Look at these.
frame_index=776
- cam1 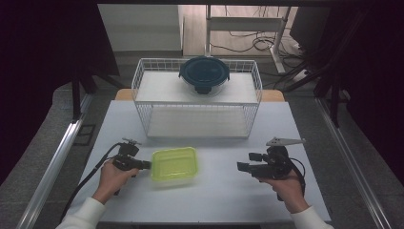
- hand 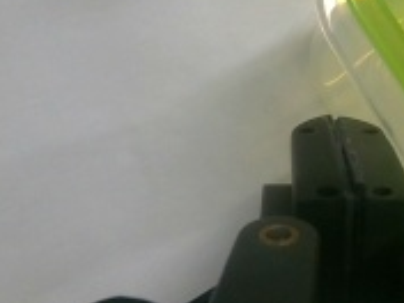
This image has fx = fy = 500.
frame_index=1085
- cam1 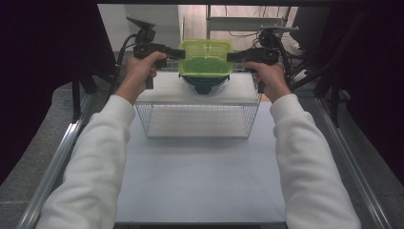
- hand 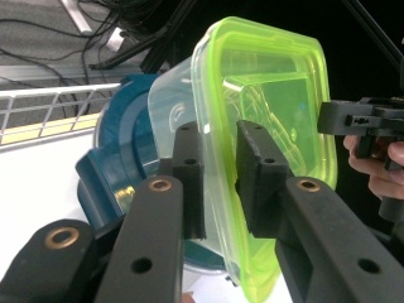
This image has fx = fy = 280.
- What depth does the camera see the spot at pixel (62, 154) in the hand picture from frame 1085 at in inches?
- roughly 8.2 in
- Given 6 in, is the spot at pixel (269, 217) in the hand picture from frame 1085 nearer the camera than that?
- yes
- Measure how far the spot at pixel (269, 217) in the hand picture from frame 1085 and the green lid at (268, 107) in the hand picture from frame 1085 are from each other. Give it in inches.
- roughly 4.7 in
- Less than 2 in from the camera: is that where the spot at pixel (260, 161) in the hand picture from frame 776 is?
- no
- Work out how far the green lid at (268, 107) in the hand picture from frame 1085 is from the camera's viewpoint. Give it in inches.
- roughly 7.5 in
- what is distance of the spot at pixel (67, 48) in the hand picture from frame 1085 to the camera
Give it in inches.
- roughly 58.8 in
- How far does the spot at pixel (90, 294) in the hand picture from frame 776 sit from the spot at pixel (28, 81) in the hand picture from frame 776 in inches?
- roughly 1.9 in
